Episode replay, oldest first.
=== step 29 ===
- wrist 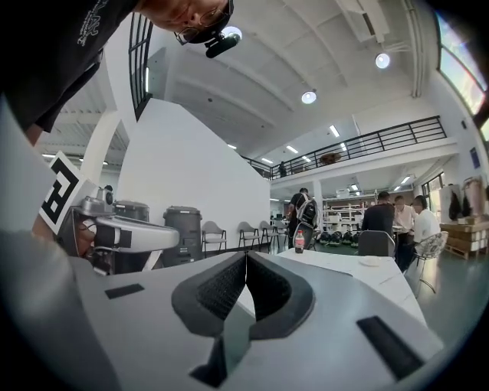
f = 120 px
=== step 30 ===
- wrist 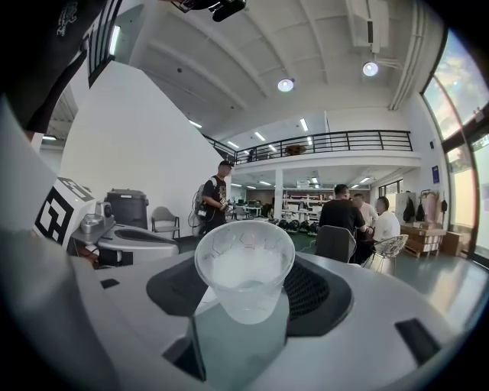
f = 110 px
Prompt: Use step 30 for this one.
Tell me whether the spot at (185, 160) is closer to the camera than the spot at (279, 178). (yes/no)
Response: yes

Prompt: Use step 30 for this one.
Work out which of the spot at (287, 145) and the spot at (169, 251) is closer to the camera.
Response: the spot at (169, 251)

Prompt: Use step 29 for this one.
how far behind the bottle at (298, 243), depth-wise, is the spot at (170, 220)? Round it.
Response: 0.8 m

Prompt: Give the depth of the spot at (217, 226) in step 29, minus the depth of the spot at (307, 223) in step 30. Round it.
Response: -0.9 m

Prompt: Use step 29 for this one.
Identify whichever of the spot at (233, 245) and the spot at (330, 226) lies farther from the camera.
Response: the spot at (330, 226)

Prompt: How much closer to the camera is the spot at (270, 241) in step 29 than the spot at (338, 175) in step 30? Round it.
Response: 0.7 m

